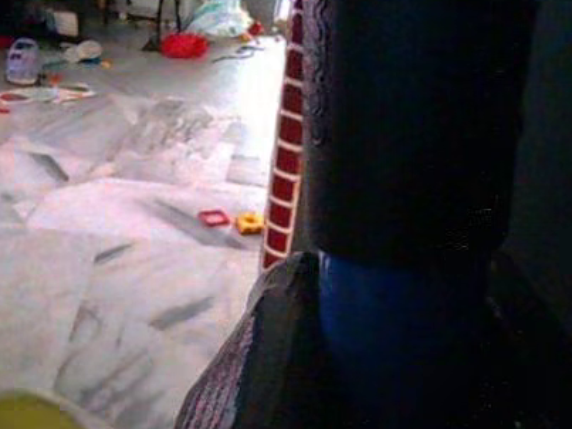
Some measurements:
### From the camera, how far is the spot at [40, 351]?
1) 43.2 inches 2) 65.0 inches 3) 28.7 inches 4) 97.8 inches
1) 43.2 inches

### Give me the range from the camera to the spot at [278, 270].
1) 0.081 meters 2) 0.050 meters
1) 0.081 meters

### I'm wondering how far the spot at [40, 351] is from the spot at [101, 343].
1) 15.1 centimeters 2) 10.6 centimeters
2) 10.6 centimeters

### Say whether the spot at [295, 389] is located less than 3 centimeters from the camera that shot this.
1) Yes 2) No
2) No

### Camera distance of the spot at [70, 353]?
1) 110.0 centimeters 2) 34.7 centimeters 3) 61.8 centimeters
1) 110.0 centimeters

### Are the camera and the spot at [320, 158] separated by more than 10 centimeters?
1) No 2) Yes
1) No

